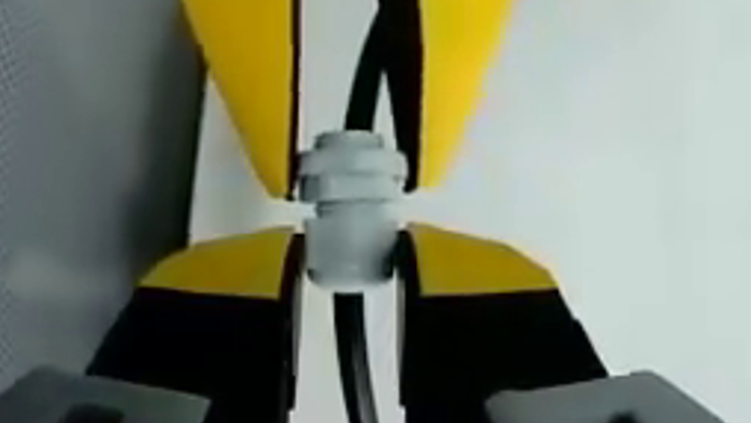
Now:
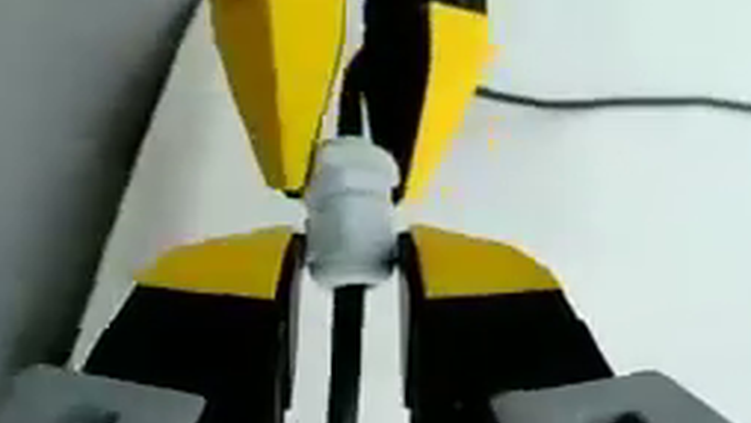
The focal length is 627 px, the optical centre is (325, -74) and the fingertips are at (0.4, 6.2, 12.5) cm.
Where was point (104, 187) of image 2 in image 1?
[191, 64]
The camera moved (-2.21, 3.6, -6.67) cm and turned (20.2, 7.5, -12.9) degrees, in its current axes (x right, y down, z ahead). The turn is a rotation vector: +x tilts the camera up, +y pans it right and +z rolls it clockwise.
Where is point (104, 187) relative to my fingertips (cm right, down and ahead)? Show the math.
Same point in image 1: (191, 64)
Lens distortion: too large to triangulate
Estimated depth ≈ 29.5 cm
Right of the camera ≈ -11.6 cm
Down from the camera ≈ 13.8 cm
Offset = (right, down, depth) - fingertips = (-11.6, 13.8, 29.5) - (0.4, 6.2, 12.5) = (-12.0, 7.6, 17.0) cm
Would the fingertips close on that exact spot? no
